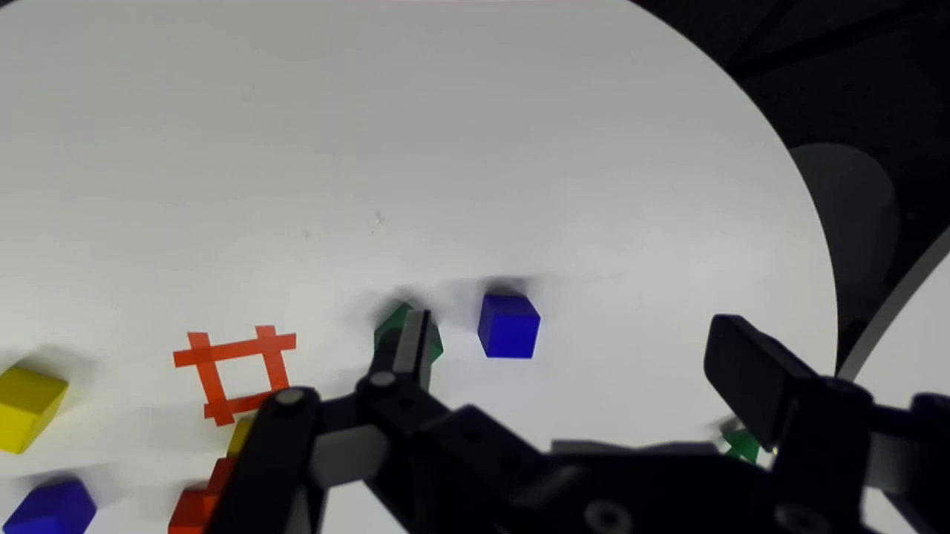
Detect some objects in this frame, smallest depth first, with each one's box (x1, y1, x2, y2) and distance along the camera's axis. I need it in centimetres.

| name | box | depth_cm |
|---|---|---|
| red block | [203, 457, 237, 518] | 48.5 |
| blue cube | [478, 294, 540, 359] | 50.6 |
| yellow cube | [226, 417, 252, 457] | 53.3 |
| green block | [723, 429, 760, 464] | 66.1 |

